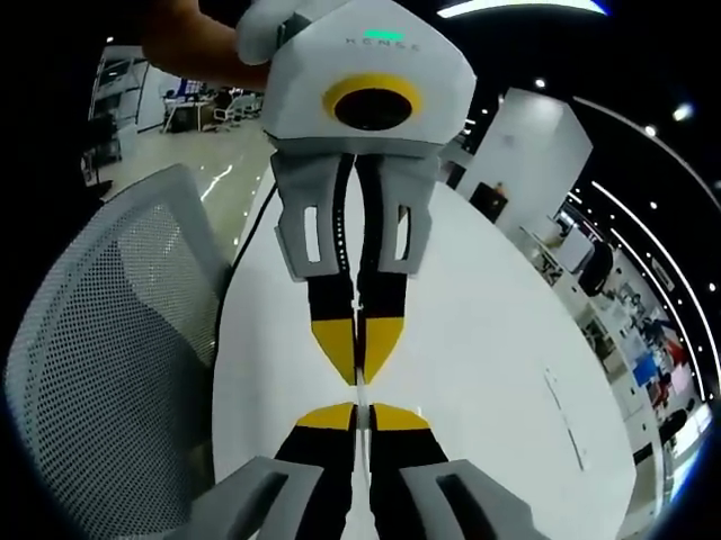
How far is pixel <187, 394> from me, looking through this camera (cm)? roughly 17.8 cm
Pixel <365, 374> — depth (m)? roughly 0.143 m
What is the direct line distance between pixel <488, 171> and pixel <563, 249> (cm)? roughly 114.8 cm
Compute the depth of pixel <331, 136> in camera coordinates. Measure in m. roughly 0.078 m
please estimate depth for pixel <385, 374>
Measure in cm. roughly 26.8 cm
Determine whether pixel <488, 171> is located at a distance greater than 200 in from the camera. no
